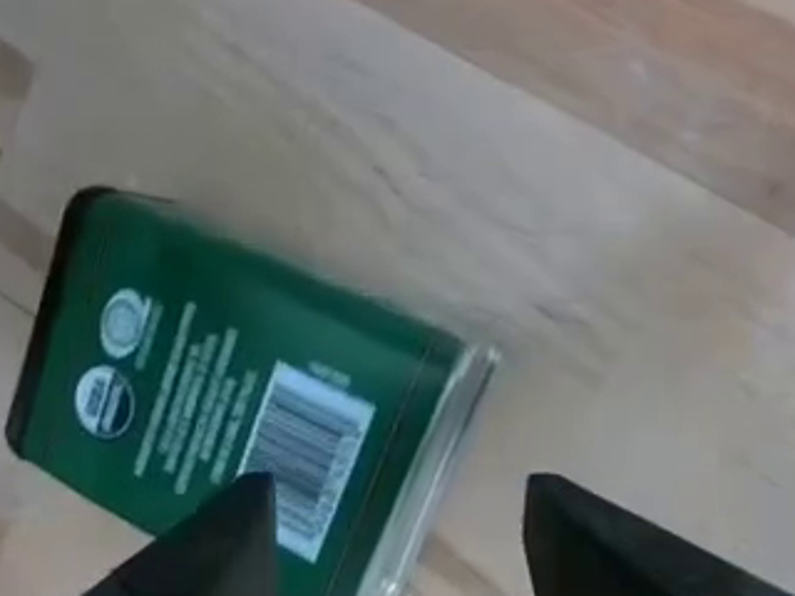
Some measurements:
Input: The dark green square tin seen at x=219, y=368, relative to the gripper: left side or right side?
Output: Left
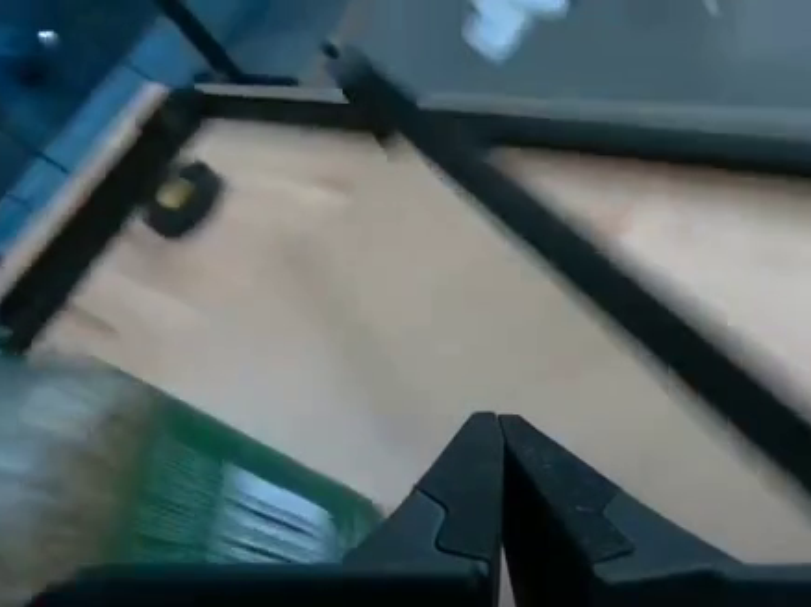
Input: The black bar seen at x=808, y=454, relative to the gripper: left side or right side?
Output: Right
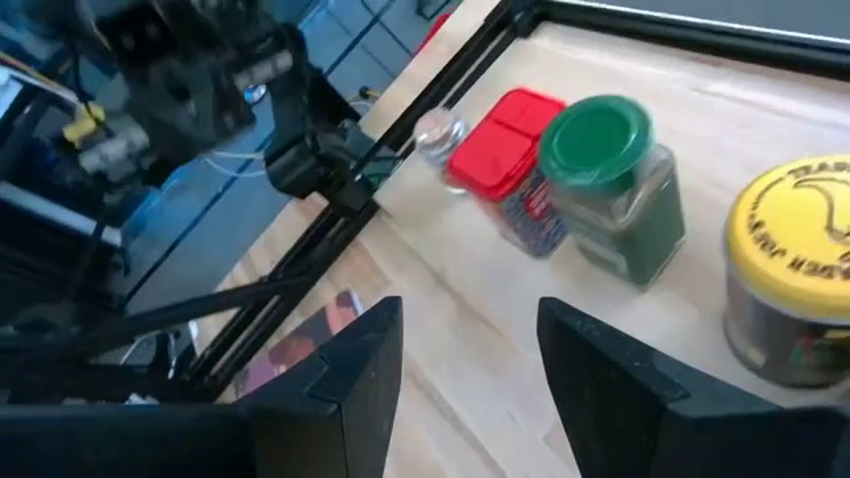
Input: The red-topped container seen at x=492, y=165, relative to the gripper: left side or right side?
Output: Right
